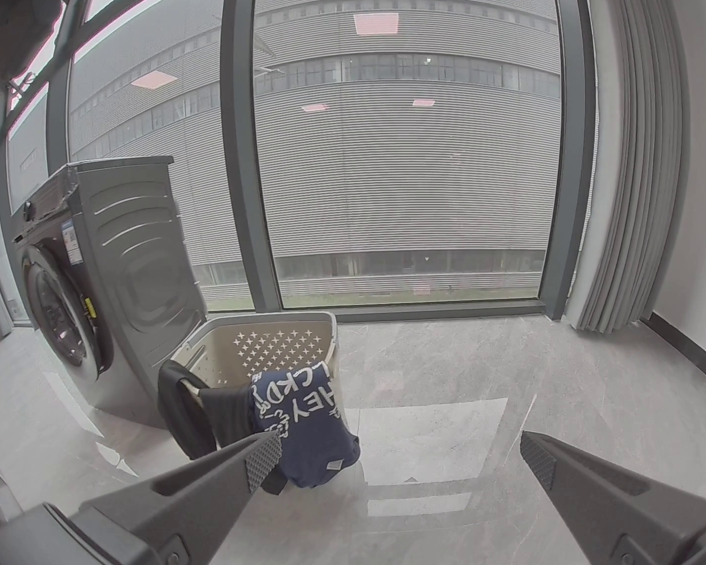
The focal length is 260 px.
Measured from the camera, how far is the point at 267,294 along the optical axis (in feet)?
4.049

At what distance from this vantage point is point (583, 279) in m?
0.905

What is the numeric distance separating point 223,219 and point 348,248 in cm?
63.1

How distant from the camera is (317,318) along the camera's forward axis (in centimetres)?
66.6

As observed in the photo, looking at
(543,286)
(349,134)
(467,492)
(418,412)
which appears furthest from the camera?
(543,286)

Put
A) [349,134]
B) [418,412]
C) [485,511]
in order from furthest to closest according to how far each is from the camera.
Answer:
[349,134]
[418,412]
[485,511]

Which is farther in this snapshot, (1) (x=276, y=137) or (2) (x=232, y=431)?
(1) (x=276, y=137)

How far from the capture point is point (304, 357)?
0.714 m

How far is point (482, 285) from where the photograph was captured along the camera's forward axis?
4.065 ft

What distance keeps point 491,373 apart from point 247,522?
0.896 m

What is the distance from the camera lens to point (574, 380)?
27.67 inches

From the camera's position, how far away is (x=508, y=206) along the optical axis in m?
1.072

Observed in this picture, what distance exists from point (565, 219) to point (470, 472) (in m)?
1.155

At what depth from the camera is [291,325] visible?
68.2 cm

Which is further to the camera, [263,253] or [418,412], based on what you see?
[263,253]

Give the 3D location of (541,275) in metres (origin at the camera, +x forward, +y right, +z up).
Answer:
(1.175, 1.011, 0.057)

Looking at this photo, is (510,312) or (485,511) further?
(510,312)

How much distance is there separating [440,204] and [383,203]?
0.257 m

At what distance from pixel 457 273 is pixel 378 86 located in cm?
92.9

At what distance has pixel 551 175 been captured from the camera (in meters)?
0.981

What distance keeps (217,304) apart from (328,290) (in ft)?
2.150

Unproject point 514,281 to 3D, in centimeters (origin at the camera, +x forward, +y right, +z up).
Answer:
(120.8, 84.8, 1.6)

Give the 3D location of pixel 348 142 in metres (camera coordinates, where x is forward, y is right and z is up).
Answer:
(1.053, -0.033, 0.601)
